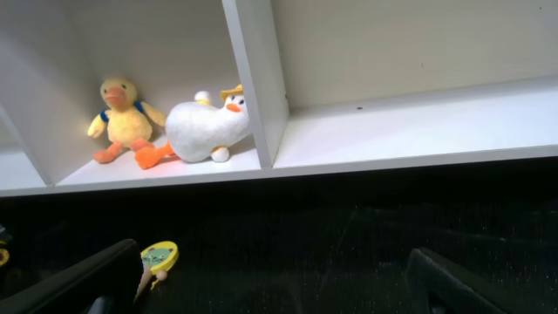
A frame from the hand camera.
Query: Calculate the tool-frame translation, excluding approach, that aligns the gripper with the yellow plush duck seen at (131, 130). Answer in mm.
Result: 233 millimetres to the left, 95 millimetres down
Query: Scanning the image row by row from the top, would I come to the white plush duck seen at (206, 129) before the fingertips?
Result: yes
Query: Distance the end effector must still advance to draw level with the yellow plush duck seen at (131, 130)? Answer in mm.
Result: 332 millimetres
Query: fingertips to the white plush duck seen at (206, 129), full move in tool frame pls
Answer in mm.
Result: 90 millimetres to the left, 56 millimetres down, 242 millimetres forward
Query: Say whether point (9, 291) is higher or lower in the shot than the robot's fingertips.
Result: lower
